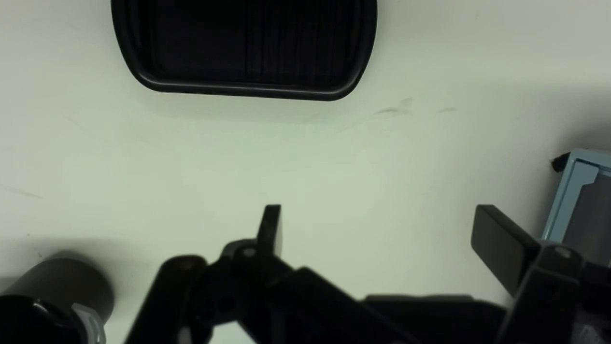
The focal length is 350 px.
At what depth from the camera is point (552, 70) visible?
40.1 cm

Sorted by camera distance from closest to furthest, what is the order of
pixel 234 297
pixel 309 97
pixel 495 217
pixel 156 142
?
pixel 234 297 < pixel 495 217 < pixel 309 97 < pixel 156 142

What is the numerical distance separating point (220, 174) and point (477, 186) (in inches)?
12.29

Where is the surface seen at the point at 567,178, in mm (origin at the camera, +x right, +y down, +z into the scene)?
(292, 7, 395)

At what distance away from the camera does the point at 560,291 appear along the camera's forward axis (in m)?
0.089

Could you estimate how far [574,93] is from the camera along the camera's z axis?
1.341 feet

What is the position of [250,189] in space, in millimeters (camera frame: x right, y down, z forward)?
(-65, 21, 424)

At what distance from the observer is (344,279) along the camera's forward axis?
46.1 cm

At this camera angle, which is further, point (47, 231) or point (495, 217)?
point (47, 231)

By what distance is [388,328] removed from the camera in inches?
2.95

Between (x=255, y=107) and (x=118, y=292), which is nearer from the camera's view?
(x=255, y=107)

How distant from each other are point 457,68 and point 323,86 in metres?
0.153

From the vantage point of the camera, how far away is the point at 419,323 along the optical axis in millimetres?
87

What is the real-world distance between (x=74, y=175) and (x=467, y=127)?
0.460m

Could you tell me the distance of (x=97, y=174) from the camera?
412 mm

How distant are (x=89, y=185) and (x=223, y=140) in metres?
0.167

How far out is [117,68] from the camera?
1.255 ft

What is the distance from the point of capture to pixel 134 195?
16.55 inches

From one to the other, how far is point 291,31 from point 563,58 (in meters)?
0.305

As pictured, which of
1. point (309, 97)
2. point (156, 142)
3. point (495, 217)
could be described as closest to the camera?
point (495, 217)

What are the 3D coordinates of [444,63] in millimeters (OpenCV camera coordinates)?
(154, -121, 395)

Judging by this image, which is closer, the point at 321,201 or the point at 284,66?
the point at 284,66

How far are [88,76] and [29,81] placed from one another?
64 millimetres
